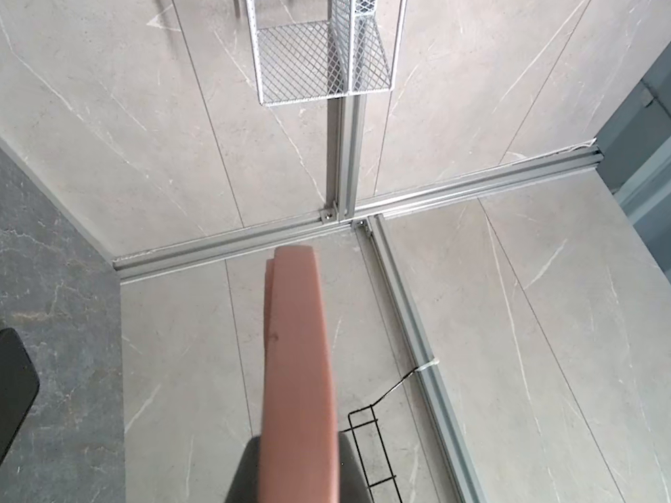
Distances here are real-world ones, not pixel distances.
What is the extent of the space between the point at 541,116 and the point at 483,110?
13.4 cm

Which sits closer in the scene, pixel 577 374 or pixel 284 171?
pixel 284 171

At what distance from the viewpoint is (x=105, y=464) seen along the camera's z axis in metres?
0.59

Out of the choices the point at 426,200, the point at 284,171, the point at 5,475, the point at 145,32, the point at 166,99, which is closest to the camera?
the point at 5,475

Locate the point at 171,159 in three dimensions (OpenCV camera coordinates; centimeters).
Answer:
(-23.3, -12.3, 61.8)

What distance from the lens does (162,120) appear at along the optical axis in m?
0.55

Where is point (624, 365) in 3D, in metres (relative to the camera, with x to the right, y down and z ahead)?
(0.459, 0.167, 0.790)

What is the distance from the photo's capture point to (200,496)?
0.70 m

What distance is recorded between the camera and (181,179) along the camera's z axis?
659 mm

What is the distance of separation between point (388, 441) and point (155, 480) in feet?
1.19

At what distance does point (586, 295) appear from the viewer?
83.7 cm

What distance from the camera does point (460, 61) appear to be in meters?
0.62

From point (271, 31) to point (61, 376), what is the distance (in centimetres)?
43.5

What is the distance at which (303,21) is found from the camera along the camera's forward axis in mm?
487

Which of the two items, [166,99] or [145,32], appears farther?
[166,99]

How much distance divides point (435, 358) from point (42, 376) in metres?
0.56

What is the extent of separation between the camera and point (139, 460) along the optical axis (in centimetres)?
71.5

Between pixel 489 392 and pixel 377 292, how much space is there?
230 mm

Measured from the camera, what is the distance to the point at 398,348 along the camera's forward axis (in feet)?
2.61

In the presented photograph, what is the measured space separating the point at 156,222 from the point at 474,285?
56.2 cm

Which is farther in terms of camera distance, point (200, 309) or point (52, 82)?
point (200, 309)

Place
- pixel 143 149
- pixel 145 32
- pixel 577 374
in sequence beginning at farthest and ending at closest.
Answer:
pixel 577 374, pixel 143 149, pixel 145 32

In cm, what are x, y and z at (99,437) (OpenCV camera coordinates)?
(-30.9, 22.5, 58.9)
